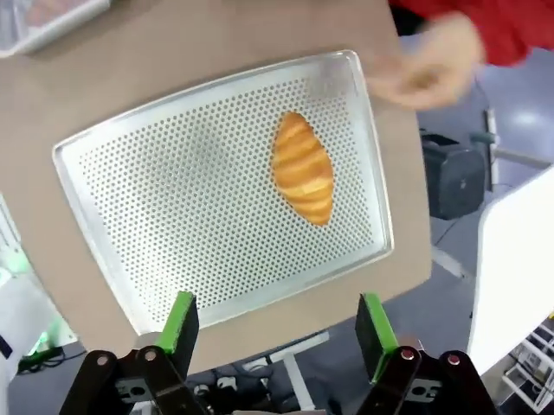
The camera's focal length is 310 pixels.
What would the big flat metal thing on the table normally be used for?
Baking or cooling food
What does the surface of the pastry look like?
It is golden brown with lighter and darker ridged bands running across it.
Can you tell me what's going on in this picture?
A croissant-like pastry sits on a metal tray on a table, with two green-padded gripper fingers in the foreground and a blurry hand of someone in red nearby.
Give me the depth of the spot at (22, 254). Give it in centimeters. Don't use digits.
Forty-six centimetres.
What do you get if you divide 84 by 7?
84 divided by 7 is 12.
